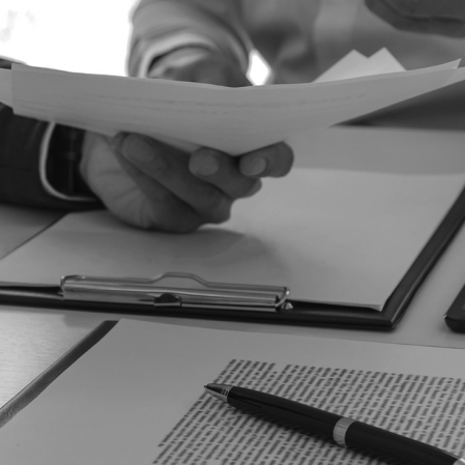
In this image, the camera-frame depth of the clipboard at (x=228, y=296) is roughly 35.6 inches.
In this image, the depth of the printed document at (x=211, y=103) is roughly 36.1 inches.
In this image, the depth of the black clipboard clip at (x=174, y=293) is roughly 35.9 inches.
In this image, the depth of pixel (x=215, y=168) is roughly 40.3 inches.
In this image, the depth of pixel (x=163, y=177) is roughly 41.1 inches.
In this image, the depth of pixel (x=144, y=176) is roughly 41.7 inches.
